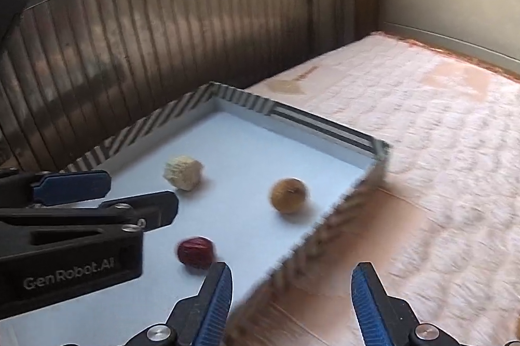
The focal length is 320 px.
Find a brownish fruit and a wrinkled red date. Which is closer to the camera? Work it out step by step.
Brownish fruit: at (288, 195), depth: about 22.6 cm
Wrinkled red date: at (195, 251), depth: about 20.2 cm
Comparison: 20.2 < 22.6
Answer: wrinkled red date
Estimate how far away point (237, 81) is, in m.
0.549
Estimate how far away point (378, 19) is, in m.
0.726
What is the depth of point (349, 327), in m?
0.175
